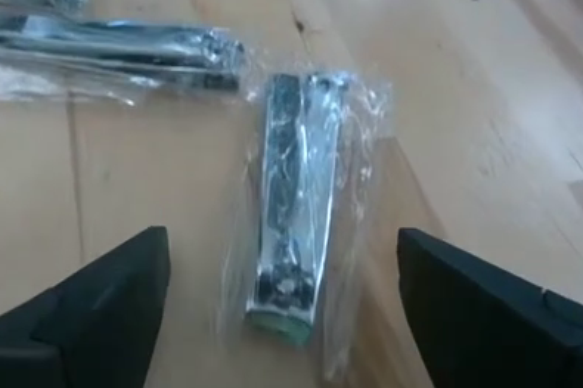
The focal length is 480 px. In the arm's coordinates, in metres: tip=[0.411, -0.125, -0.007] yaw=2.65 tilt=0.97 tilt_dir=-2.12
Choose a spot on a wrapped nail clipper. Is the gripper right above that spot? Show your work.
Wrapped nail clipper: pixel (297, 198)
Spot straight below the gripper: (289, 250)
Error right in the image ≈ 0.002 m
Error up in the image ≈ 0.013 m
Image right, in the arm's axes = (cos(yaw), sin(yaw)) = (cos(2.65), sin(2.65)) = (-0.882, 0.472)
Image up, in the arm's axes = (-sin(yaw), cos(yaw)) = (-0.472, -0.882)
Move = error right × image right + error up × image up = 0.002 × (-0.882, 0.472) + 0.013 × (-0.472, -0.882) = (-0.008, -0.011) m
New position = tip + move = (0.411, -0.125) + (-0.008, -0.011) = (0.403, -0.136) m
Distance to move = √((-0.008)² + (-0.011)²) = 0.014 m
Lined up (within 0.02 m)? 0.014 < 0.02, so yes
